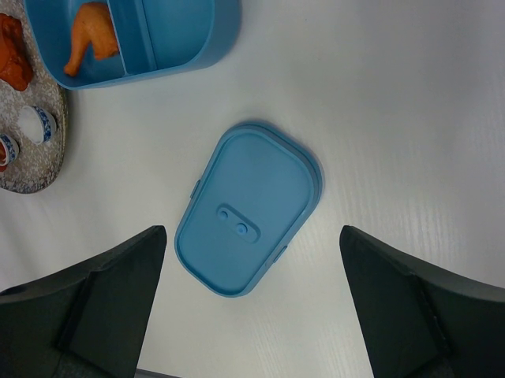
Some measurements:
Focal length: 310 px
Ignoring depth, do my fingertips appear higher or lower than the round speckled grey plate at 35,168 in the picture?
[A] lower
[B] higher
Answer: A
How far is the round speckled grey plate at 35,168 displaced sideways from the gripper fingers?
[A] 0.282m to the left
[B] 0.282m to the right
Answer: A
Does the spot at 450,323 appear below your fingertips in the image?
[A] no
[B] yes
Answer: B
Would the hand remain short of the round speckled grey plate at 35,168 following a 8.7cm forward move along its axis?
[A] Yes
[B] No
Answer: A
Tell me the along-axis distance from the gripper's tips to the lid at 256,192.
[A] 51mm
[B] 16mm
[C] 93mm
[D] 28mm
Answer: C
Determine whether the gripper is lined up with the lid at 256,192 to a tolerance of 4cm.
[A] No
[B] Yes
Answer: A
